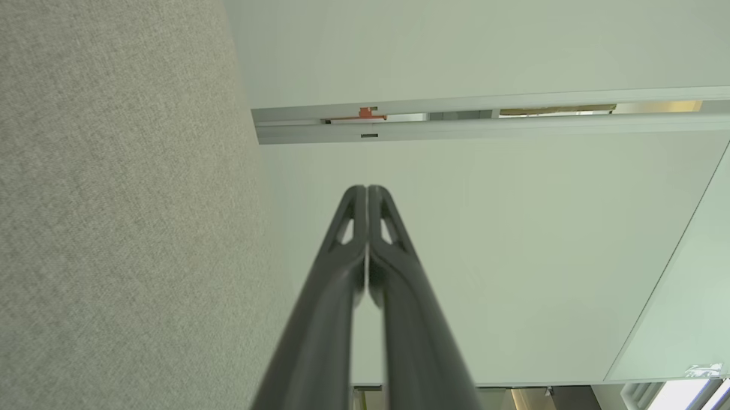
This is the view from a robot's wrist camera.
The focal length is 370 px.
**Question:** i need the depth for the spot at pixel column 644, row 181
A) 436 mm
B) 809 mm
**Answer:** B

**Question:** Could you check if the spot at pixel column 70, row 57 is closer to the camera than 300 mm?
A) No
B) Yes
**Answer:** B

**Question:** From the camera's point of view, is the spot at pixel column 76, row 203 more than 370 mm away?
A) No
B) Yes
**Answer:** A

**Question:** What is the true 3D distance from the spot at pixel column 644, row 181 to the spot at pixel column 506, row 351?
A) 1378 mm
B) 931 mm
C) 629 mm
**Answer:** C

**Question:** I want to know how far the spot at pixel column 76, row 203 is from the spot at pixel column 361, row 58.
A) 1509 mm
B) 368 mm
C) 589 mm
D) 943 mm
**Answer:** C

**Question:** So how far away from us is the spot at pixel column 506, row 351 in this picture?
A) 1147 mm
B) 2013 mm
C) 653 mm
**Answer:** A

